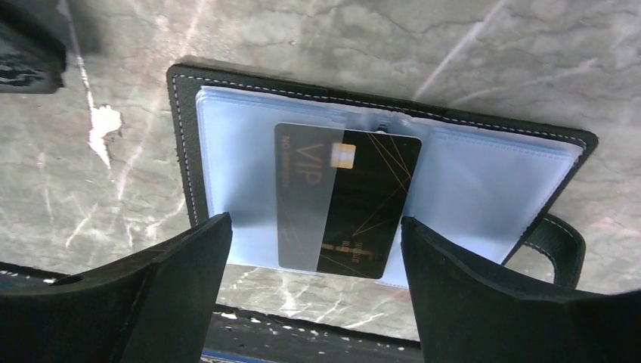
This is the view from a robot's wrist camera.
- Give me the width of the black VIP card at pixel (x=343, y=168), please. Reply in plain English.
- Around 5.5cm, I'd say.
